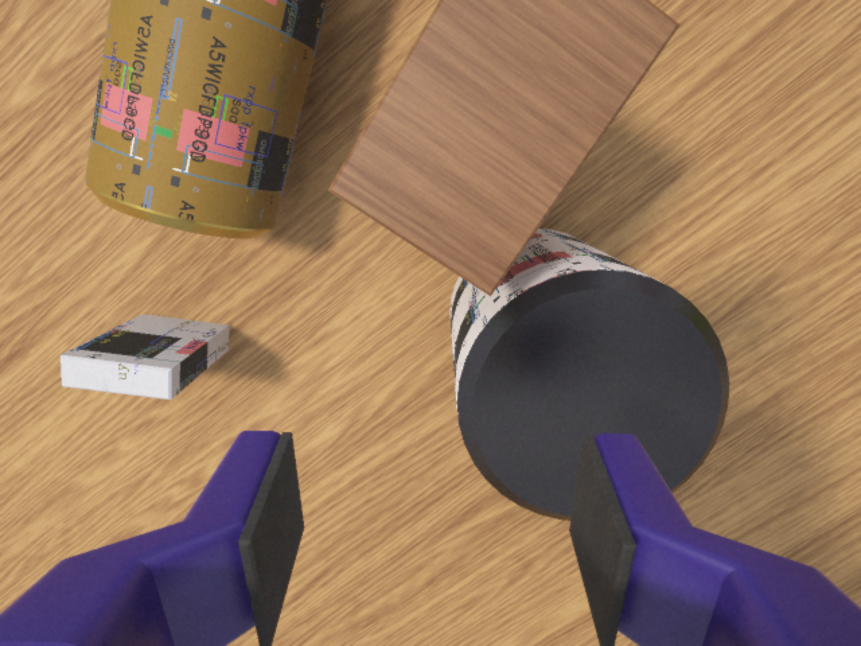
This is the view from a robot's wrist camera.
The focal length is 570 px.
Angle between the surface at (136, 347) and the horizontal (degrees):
90
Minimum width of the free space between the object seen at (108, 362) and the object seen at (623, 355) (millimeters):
101
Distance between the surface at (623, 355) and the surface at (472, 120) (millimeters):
71
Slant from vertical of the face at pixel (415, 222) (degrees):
90
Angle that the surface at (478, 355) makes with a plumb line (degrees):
45
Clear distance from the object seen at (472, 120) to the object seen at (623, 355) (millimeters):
8
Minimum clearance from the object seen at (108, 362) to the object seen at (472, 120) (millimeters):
96
